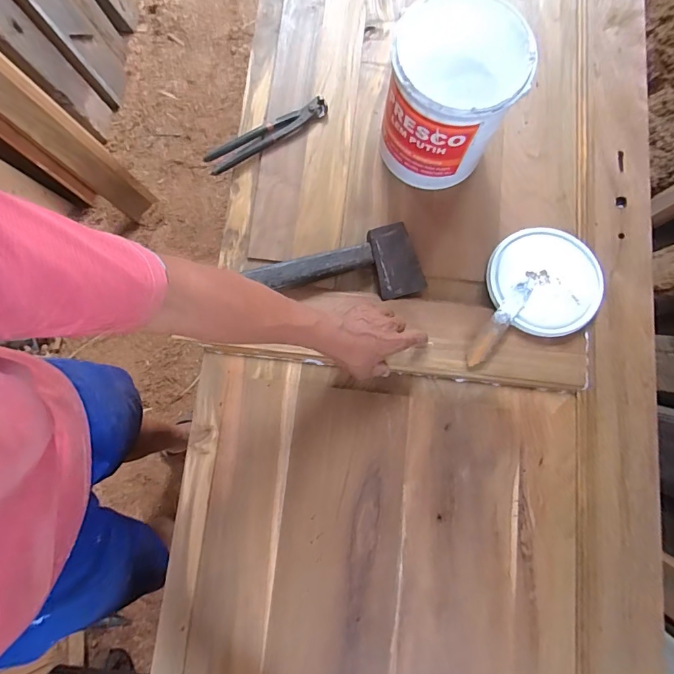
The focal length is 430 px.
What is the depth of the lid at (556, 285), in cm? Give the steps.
Opposite edges: (485, 281), (604, 282)
Real size ≈ 18.5 cm
Apparent size = sqrt((604 - 485)^2 + (282 - 281)^2) = 119 px
Depth = focal length * real size / apparent size = 430 * 18.5 / 119 = 66.8 cm
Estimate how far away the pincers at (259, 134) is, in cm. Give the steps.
Opposite edges: (205, 162), (323, 97)
Real size ≈ 22.3 cm
Apparent size = sqrt((323 - 205)^2 + (162 - 97)^2) = 135 px
Depth = focal length * real size / apparent size = 430 * 22.3 / 135 = 71.0 cm
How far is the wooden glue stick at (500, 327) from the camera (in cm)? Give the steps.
Opposite edges: (531, 279), (467, 367)
Real size ≈ 16.7 cm
Apparent size = sqrt((531 - 467)^2 + (367 - 279)^2) = 109 px
Depth = focal length * real size / apparent size = 430 * 16.7 / 109 = 65.9 cm
